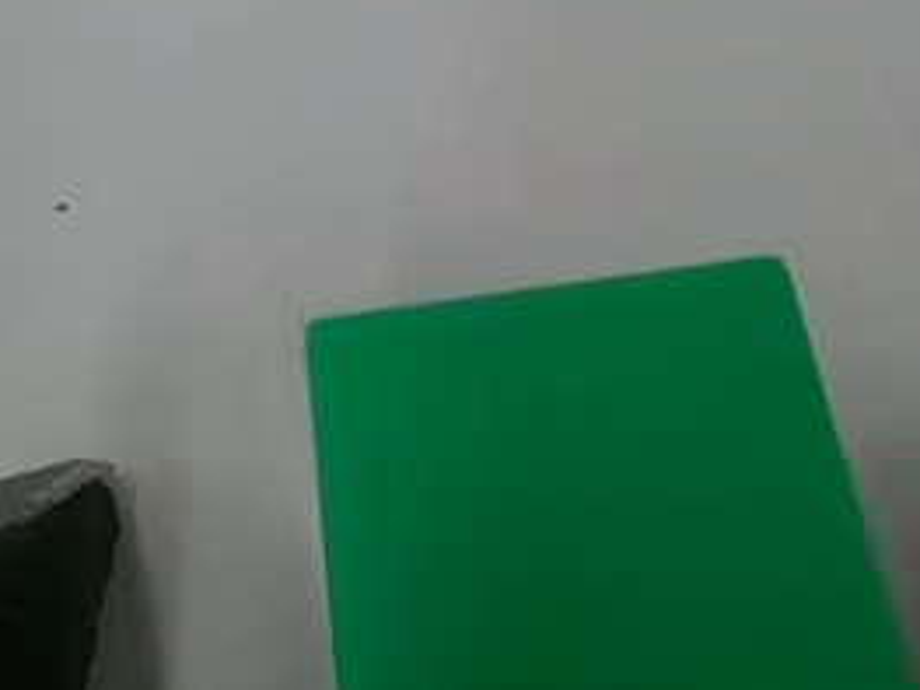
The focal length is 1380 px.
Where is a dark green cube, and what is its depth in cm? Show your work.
Position in the image: (592, 562)
Opposite edges: (330, 609), (864, 536)
Apparent size = √((864 - 330)² + (609 - 536)²) = 539 px
Physical size ≈ 2.9 cm
Distance from the camera = focal length · physical size / apparent size = 1380 · 2.9 / 539 = 7.4 cm
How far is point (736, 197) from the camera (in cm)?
11.0
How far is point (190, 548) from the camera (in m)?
0.10
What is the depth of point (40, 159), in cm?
11.5
